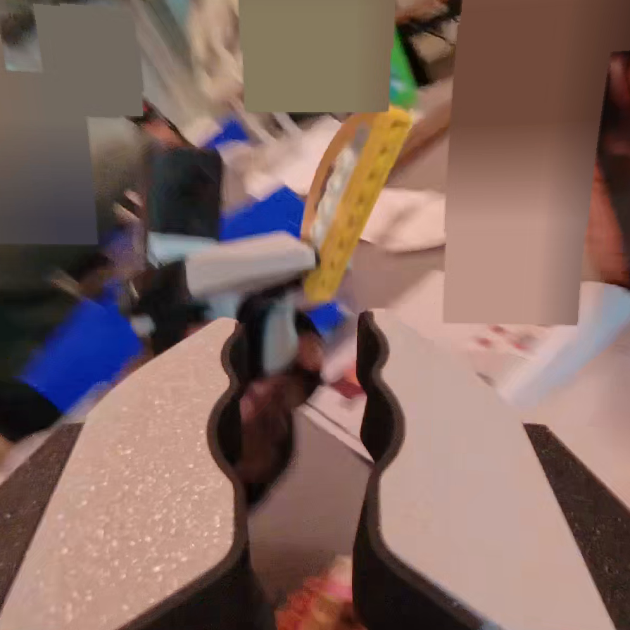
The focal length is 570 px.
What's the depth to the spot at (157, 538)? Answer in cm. roughly 7.1 cm
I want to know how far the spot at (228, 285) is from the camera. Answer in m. roughly 0.207 m
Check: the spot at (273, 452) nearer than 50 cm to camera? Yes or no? yes
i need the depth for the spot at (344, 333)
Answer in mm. roughly 504 mm
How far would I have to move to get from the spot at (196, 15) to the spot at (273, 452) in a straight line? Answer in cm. roughly 126.8 cm
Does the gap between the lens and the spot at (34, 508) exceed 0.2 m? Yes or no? no
